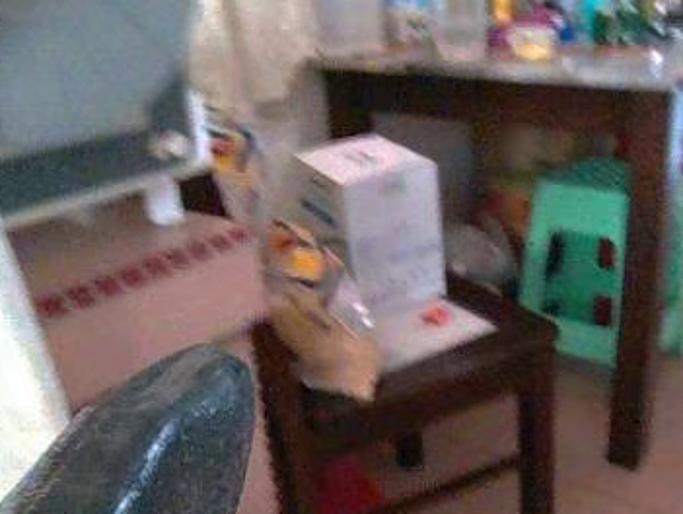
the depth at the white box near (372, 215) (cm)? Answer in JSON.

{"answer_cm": 96.8}

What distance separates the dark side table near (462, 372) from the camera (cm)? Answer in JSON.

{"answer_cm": 88.8}

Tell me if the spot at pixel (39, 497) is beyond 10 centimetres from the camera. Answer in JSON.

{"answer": false}

